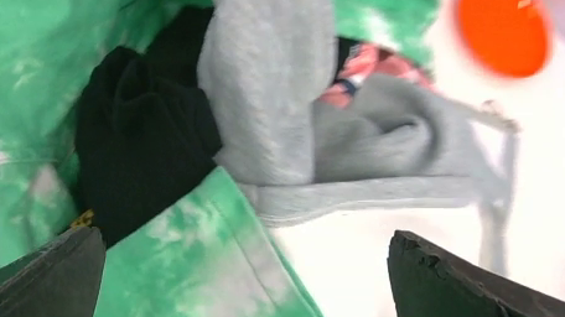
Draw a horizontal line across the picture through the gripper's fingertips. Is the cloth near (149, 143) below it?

no

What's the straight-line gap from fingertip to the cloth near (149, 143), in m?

0.135m

